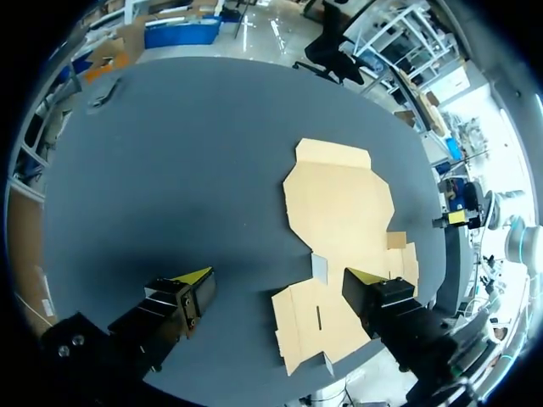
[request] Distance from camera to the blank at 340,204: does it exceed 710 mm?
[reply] No.
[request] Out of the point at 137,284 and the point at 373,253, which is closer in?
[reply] The point at 137,284.
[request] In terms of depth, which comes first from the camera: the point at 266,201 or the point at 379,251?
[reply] The point at 266,201.
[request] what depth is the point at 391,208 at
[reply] 348 mm.
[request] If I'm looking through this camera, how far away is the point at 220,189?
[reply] 223 mm.
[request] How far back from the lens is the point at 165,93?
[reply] 212 mm.
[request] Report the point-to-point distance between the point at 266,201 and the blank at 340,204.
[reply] 131 mm.
